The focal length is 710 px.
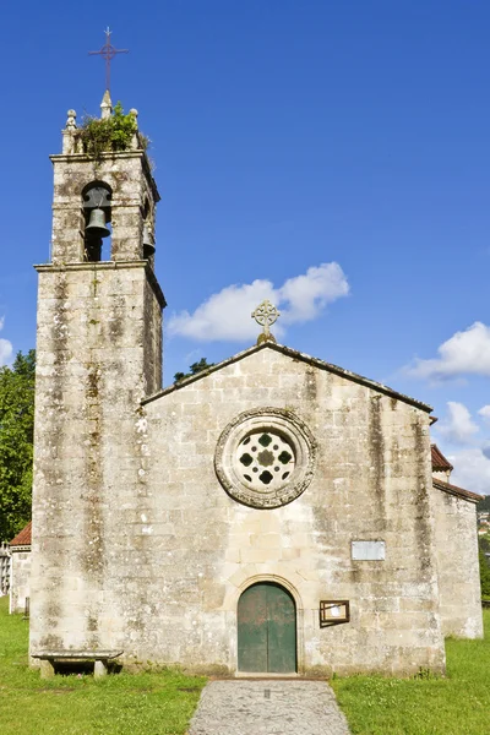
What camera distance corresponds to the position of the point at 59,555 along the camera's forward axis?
13750 millimetres

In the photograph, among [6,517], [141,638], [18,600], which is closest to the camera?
[141,638]

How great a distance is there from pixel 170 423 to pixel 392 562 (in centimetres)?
496

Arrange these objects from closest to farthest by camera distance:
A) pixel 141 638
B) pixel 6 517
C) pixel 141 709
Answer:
pixel 141 709, pixel 141 638, pixel 6 517

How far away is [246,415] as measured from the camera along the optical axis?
1376 cm

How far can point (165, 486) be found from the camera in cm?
1373

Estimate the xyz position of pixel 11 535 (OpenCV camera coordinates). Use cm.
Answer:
(-1158, 836, 3525)

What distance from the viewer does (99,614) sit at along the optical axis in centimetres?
1341

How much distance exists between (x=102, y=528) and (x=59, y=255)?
5730 mm

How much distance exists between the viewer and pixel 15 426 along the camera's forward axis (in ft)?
116

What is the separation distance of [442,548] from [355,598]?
5.06m

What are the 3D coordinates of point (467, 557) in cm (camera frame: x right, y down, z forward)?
(541, 463, 1727)

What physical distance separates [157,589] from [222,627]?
1404 millimetres

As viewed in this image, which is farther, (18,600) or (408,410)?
(18,600)

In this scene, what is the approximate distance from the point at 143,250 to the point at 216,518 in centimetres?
623

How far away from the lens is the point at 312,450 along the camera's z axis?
13.5m

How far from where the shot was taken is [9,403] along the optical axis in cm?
3700

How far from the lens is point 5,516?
34.8 m

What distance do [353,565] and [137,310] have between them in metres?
6.53

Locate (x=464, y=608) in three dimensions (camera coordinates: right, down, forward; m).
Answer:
(5.25, 5.75, 16.97)

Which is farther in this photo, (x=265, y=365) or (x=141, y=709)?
(x=265, y=365)

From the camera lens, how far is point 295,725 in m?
9.51

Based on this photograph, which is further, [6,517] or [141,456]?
[6,517]
